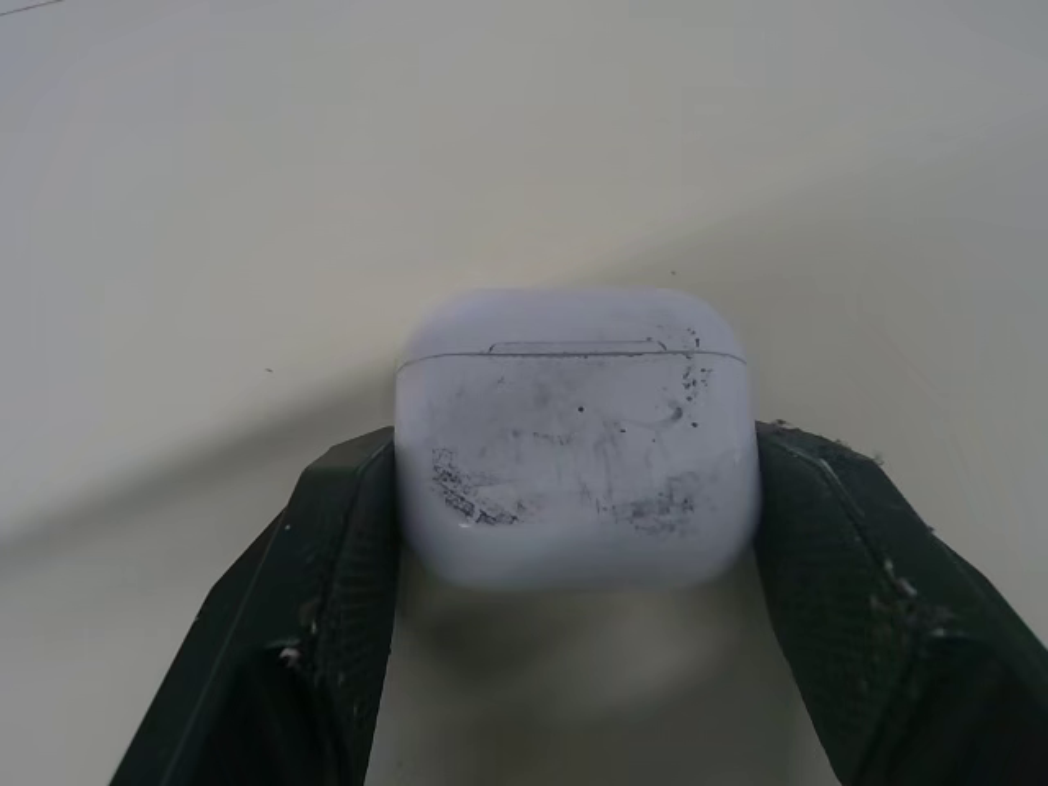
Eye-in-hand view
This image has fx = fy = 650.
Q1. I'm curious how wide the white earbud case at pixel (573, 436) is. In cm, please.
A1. 4.8 centimeters

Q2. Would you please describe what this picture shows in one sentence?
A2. A white earbud case with dark smudges and specks is held between two dark gripper fingers above a plain pale surface.

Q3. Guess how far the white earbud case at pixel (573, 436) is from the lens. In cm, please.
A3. 8.2 centimeters

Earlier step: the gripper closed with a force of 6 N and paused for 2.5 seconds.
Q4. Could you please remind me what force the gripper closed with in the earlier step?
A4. The gripper closed with a force of 6 N.

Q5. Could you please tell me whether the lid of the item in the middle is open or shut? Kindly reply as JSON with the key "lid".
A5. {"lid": "shut"}

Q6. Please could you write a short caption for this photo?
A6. A scuffed white earbud case in the grip of two dark fingers.

